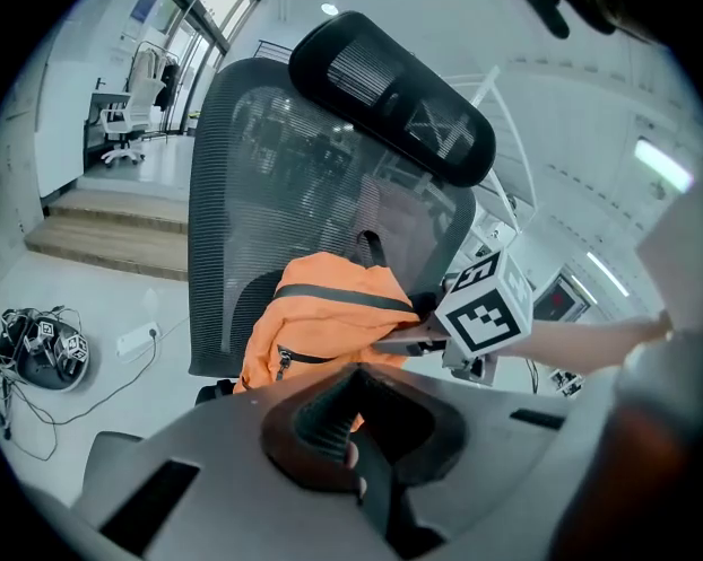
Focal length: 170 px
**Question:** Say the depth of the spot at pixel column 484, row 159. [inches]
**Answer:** 8.7 inches

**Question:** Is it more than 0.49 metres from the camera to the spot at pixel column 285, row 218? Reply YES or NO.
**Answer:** NO

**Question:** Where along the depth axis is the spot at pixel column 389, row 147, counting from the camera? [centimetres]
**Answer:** 23.2 centimetres

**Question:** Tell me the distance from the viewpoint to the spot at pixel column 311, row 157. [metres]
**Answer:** 0.197 metres

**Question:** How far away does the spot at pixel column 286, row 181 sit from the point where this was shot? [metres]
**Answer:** 0.196 metres

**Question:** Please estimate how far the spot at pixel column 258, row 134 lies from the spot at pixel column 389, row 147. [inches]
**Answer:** 7.7 inches

